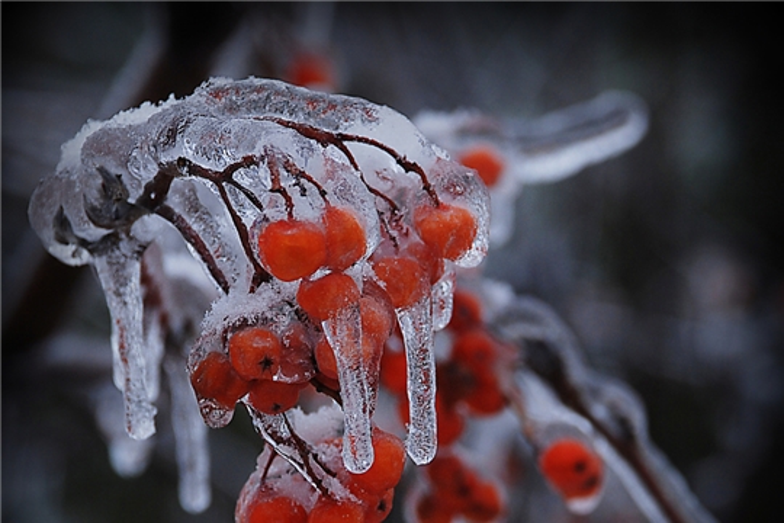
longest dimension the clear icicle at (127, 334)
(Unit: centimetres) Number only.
2.9
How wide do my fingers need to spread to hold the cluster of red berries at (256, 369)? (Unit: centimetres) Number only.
1.6
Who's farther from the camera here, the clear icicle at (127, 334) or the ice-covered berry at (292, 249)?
clear icicle
